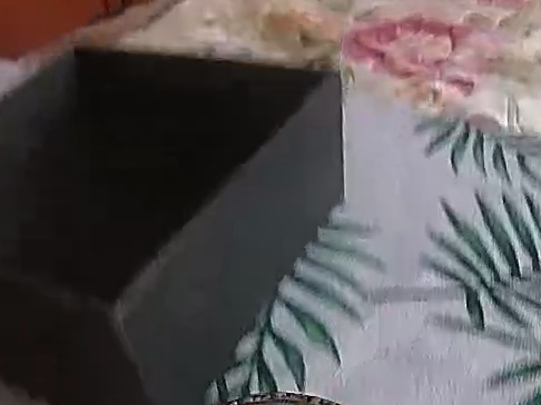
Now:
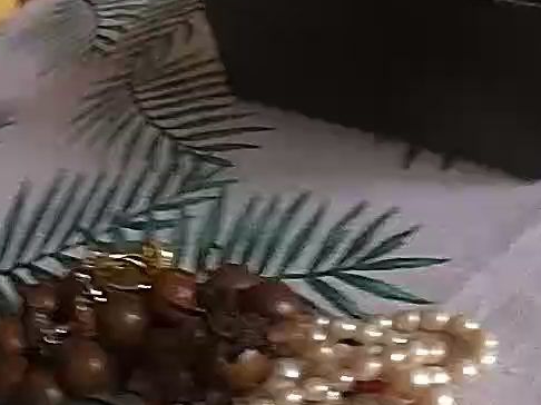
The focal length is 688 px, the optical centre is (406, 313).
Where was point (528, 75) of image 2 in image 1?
[116, 369]
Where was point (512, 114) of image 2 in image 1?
[119, 397]
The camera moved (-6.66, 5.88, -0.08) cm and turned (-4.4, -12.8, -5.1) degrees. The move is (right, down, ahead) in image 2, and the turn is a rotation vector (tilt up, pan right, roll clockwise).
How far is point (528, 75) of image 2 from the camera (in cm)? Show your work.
In image 1: (116, 369)
Lens distortion: too large to triangulate
Estimated depth ≈ 17.0 cm
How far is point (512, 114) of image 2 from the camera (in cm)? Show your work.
In image 1: (119, 397)
Lens distortion: too large to triangulate
Estimated depth ≈ 18.3 cm
